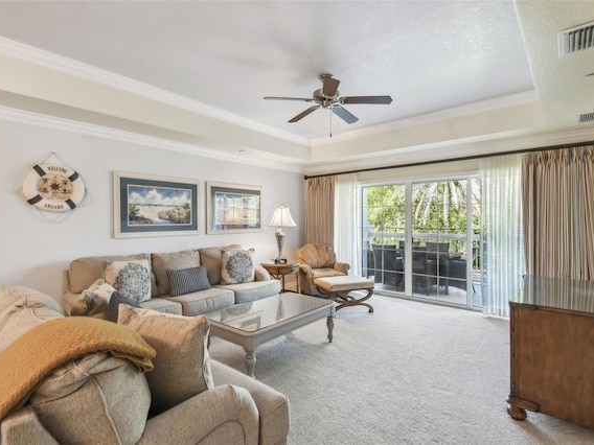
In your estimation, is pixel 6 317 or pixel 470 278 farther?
pixel 470 278

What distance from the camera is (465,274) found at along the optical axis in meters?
4.49

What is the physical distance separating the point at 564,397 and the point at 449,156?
3.35m

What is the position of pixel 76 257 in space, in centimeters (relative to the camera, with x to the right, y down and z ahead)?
(-233, 37, 343)

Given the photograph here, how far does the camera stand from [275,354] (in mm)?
3052

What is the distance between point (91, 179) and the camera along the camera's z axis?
11.6 feet

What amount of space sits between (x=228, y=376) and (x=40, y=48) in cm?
292

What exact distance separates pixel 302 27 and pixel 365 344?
294 centimetres

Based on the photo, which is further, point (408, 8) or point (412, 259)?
point (412, 259)

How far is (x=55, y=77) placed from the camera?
276 centimetres

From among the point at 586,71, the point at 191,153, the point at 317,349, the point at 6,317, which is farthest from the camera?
the point at 191,153

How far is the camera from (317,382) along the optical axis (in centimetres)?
253

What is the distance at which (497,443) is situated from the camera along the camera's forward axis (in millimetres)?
1834

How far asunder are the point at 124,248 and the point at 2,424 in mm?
3287

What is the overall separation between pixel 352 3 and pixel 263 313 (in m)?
2.61

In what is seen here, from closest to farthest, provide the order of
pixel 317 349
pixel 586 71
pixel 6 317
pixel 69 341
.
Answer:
pixel 69 341 < pixel 6 317 < pixel 586 71 < pixel 317 349

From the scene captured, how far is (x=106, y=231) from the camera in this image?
12.0ft

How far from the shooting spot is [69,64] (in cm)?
277

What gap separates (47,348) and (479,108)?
4.36 meters

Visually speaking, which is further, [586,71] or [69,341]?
[586,71]

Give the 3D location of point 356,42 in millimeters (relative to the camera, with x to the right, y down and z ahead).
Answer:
(463, -1405, 2439)

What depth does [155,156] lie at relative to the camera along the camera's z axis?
405cm

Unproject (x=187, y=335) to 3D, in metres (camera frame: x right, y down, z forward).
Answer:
(-0.42, 0.44, 1.24)
